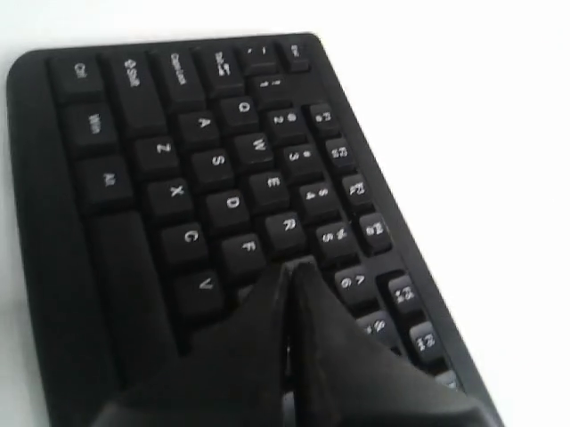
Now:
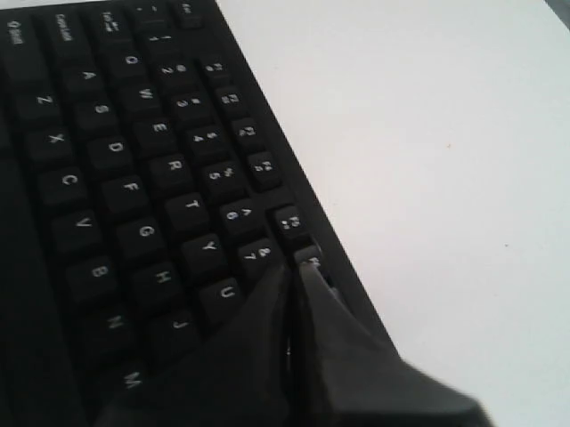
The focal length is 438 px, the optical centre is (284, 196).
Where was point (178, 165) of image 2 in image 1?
[292, 224]
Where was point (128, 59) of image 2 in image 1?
[241, 106]
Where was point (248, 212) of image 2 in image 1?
[360, 279]
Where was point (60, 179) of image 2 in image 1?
[180, 237]
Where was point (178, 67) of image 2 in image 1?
[289, 116]
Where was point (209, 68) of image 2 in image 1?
[319, 118]
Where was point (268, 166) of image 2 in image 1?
[379, 229]
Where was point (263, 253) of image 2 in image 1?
[378, 327]
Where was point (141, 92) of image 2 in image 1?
[254, 143]
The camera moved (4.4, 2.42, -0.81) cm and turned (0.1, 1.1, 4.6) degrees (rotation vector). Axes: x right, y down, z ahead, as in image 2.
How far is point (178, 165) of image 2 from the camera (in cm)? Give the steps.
Same point in image 1: (292, 224)
Lens distortion: small
Corrected for the turn = (292, 224) rotated by (-0.1, -1.1, -4.6) degrees = (286, 224)
Disparity in x = 286 - 178 = 108 px
Pixels from centre = 286 - 284 = 2 px
Depth = (focal length * move right - pixels from centre * move ahead) / disparity = (438 * 4.4 - 2 * (-0.81)) / 108 = (1927.2 - (-1.62)) / 108 = 1928.82 / 108 = 17.9 cm
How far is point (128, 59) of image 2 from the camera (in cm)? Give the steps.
Same point in image 1: (241, 106)
Lens distortion: small
Corrected for the turn = (241, 106) rotated by (-0.1, -1.1, -4.6) degrees = (225, 111)
Disparity in x = 225 - 128 = 97 px
Pixels from centre = 225 - 284 = -59 px
Depth = (focal length * move right - pixels from centre * move ahead) / disparity = (438 * 4.4 - (-59) * (-0.81)) / 97 = (1927.2 - 47.79) / 97 = 1879.41 / 97 = 19.4 cm
